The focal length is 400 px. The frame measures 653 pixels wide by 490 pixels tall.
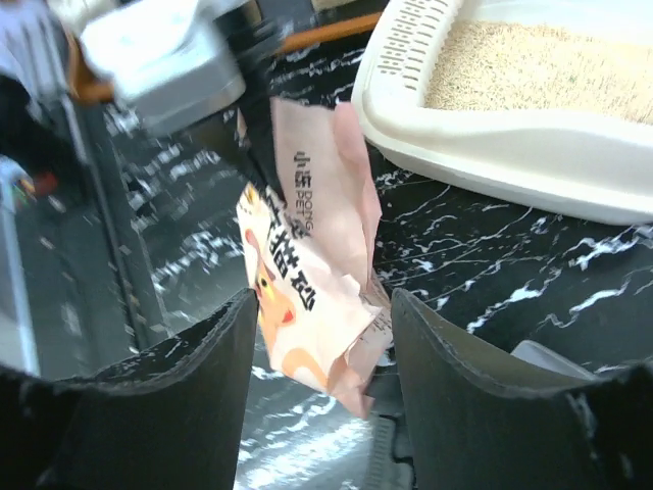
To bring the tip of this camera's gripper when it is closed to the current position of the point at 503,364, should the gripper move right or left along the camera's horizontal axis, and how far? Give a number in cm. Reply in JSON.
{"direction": "right", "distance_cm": 3.6}

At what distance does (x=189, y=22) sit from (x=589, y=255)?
0.418 m

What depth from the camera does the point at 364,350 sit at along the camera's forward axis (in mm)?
261

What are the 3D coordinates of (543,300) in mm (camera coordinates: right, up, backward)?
(212, -51, -396)

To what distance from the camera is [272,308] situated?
314mm

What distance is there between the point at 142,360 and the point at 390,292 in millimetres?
358

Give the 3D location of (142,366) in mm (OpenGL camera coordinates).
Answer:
(-37, -23, -79)

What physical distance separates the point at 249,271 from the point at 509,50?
0.413 meters

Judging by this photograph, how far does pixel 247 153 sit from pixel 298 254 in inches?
2.88

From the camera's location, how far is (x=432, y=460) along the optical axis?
95 millimetres

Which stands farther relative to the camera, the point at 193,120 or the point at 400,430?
the point at 400,430

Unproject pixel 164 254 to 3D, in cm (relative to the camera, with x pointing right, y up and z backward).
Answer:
(-20.3, -0.7, -48.9)

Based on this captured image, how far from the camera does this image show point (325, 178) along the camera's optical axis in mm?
335

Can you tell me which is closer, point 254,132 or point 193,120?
point 193,120

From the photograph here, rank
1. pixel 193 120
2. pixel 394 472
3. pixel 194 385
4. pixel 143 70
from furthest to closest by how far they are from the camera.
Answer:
pixel 394 472 → pixel 193 120 → pixel 143 70 → pixel 194 385

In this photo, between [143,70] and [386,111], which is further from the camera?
[386,111]

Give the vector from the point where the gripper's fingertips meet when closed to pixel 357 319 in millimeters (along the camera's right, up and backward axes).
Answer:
(18, -23, -93)

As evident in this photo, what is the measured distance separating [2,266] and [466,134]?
1.940ft

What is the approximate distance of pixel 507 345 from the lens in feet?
1.271

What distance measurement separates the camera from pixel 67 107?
59.5 cm

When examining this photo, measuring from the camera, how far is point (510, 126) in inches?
12.69

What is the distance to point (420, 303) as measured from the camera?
0.422ft

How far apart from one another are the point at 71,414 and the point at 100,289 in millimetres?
508

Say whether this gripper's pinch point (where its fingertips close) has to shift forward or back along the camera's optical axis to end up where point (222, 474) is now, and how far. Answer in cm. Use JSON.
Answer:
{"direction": "back", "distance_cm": 4.8}

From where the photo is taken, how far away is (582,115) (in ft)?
0.990

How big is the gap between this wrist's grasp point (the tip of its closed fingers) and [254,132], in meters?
0.136

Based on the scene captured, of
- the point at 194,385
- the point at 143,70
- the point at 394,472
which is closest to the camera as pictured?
the point at 194,385
